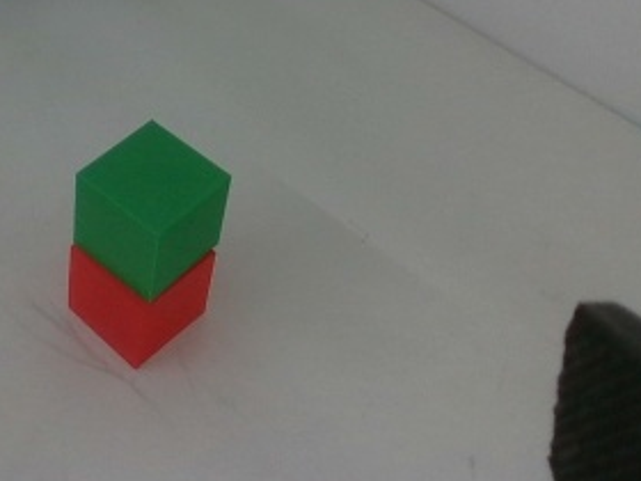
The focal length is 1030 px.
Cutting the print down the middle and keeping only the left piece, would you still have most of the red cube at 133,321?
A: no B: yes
B
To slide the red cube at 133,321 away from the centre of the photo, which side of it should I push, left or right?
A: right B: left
A
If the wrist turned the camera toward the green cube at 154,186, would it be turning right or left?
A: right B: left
B
